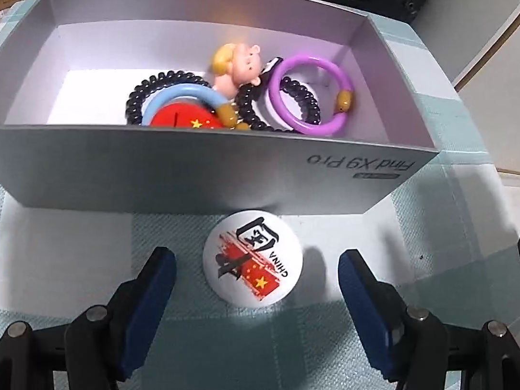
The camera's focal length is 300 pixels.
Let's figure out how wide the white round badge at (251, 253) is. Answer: 4.2 cm
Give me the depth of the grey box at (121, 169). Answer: 9.2 cm
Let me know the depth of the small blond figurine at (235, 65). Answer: 14.6 cm
